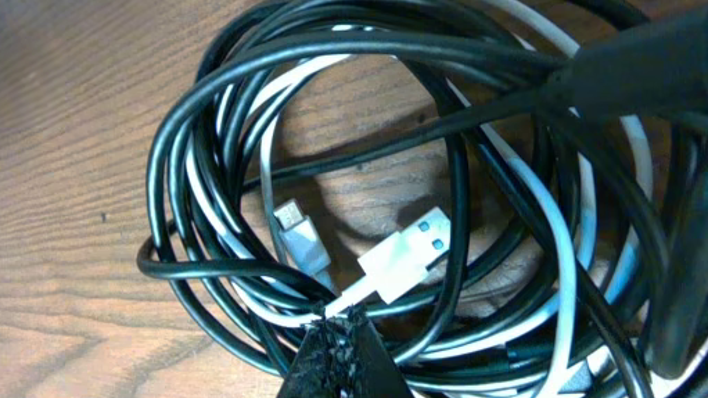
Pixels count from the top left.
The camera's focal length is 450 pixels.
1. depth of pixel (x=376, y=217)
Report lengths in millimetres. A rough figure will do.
136 mm
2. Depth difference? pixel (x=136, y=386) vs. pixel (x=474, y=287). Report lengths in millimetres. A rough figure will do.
75 mm
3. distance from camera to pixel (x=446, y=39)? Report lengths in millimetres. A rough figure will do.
84 mm
